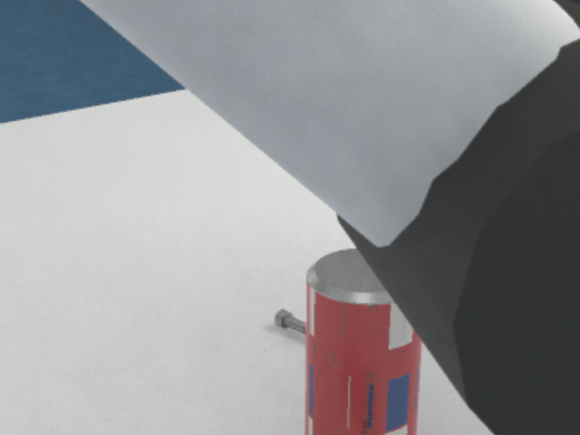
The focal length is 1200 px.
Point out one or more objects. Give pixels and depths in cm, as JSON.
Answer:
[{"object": "can", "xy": [358, 373], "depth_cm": 65.3}]

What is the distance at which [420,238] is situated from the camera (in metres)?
0.253

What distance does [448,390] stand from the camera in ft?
2.554

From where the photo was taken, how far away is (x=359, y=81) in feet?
0.794

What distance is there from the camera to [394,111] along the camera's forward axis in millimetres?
244

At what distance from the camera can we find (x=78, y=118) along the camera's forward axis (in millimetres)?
1274

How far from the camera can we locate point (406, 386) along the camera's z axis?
0.666 meters

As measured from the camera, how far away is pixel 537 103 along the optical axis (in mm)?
239
